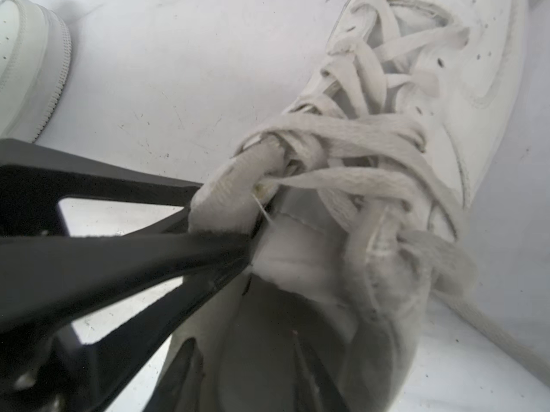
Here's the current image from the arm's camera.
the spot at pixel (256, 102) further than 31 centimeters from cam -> No
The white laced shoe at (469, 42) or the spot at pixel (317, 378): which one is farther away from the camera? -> The white laced shoe at (469, 42)
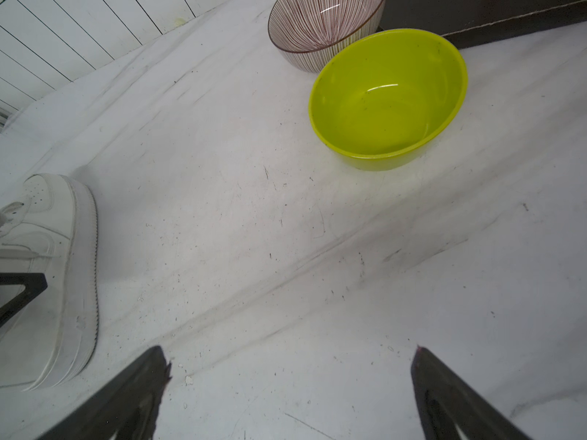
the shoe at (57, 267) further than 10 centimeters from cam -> Yes
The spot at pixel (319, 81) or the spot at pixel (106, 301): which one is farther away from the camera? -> The spot at pixel (106, 301)
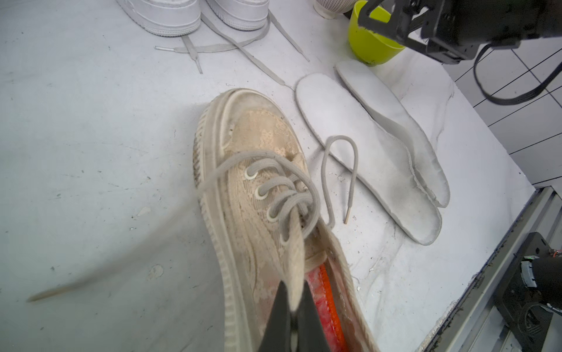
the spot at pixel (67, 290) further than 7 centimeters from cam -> Yes
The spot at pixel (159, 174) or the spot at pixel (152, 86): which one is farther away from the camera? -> The spot at pixel (152, 86)
